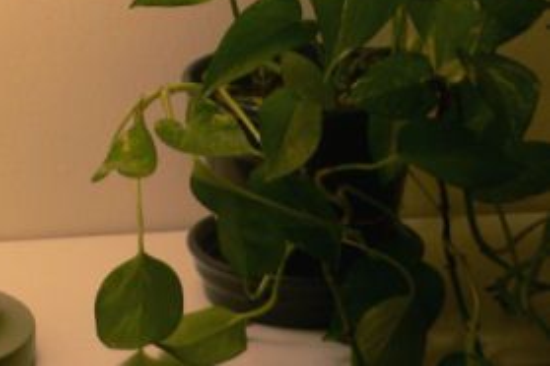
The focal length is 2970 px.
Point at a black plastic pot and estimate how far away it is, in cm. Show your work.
Location: (300, 266)
Edge pixels: (241, 311), (365, 113)
Apparent size = √((365 − 241)² + (311 − 113)²) = 234 px
True size ≈ 13.2 cm
Depth = focal length × true size ÷ apparent size = 2970 × 13.2 ÷ 234 = 167.5 cm
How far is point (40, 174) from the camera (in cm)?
185.9
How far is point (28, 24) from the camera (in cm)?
184.2
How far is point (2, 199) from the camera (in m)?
1.857
